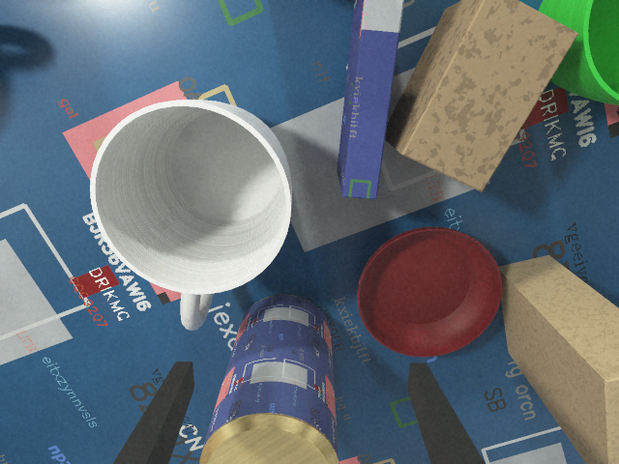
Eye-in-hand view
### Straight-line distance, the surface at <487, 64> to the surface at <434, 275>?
14.5 centimeters

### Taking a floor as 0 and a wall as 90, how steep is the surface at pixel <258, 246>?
86 deg

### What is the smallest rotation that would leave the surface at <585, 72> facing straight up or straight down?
90 deg

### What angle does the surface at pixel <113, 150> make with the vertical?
1 deg

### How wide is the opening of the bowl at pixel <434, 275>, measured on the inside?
9.0 centimeters

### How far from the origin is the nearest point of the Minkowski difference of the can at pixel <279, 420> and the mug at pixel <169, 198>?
2.6 centimeters

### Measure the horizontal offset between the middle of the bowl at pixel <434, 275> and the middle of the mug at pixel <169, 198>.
15.1 centimeters

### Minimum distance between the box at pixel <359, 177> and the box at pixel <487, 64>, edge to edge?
0.8 centimeters

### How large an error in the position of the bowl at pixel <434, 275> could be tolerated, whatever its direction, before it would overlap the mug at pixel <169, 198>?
6.4 centimeters

